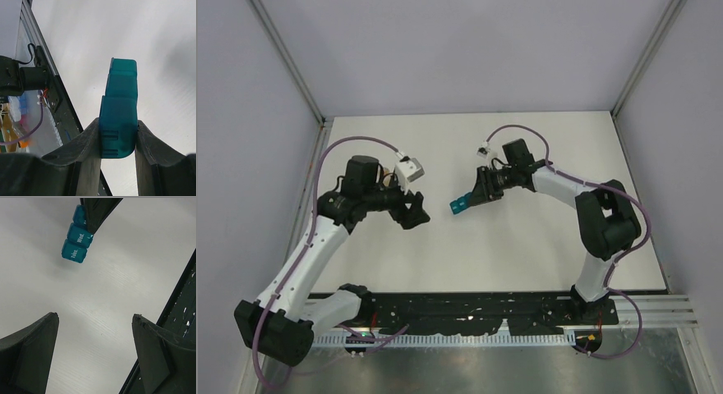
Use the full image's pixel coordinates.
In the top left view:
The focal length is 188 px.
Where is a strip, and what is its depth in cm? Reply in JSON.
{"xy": [119, 105], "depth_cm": 12.1}
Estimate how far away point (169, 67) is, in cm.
22.0
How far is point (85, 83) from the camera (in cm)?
37.3
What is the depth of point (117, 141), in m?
0.117
